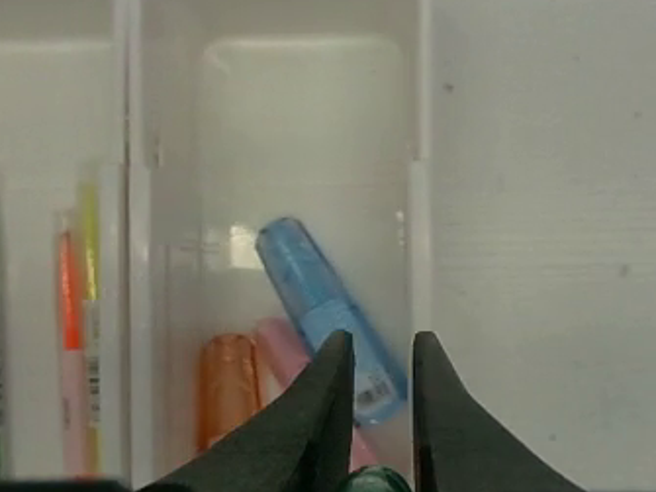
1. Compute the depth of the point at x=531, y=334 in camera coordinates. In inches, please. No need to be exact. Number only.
12
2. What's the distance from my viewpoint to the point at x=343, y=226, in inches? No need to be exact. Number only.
12
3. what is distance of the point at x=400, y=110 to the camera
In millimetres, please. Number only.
301
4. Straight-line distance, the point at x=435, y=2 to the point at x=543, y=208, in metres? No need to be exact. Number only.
0.09
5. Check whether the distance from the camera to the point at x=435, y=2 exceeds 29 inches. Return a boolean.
False
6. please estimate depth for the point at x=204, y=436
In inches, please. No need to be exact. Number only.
11
